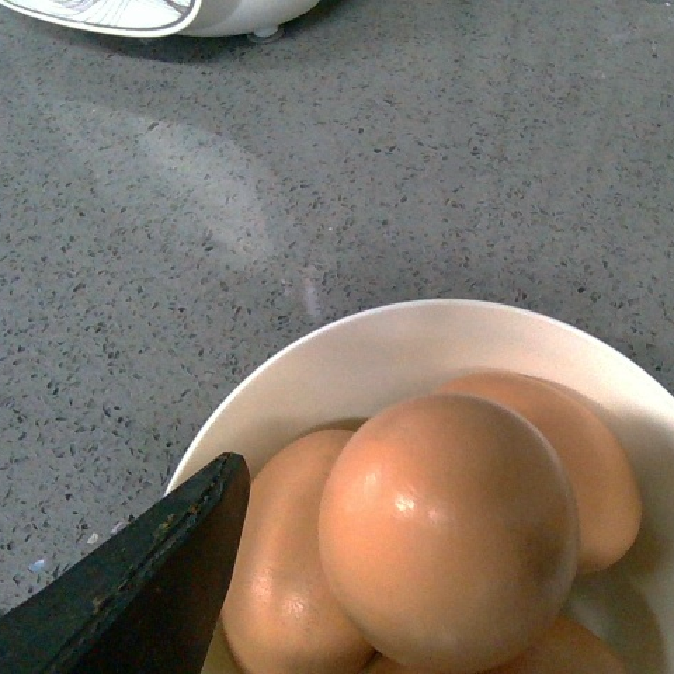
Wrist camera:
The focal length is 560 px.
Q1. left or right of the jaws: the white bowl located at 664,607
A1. Right

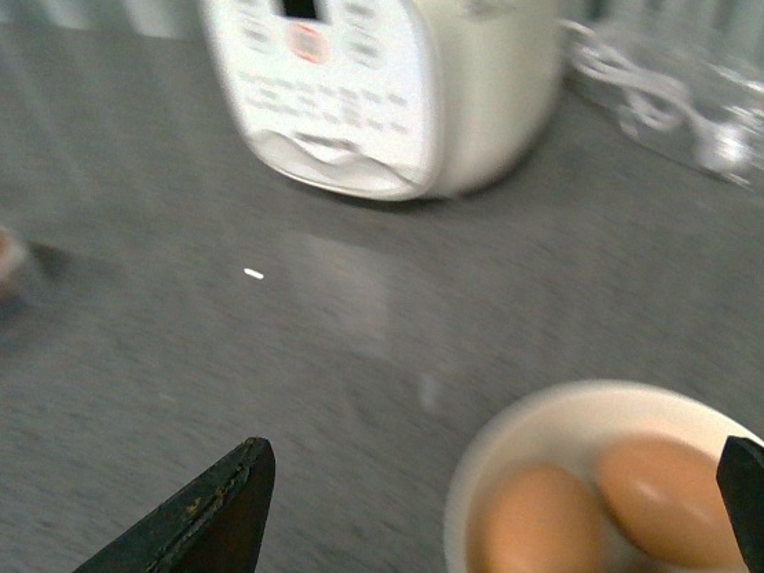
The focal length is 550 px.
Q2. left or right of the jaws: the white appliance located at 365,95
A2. Left

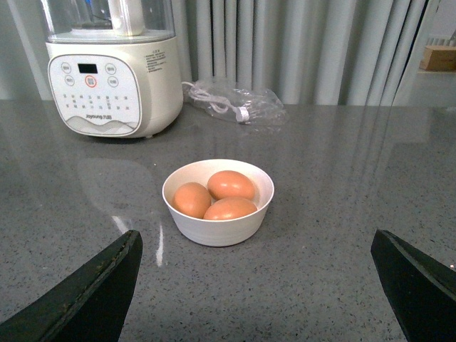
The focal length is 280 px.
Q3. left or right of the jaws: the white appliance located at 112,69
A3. Left

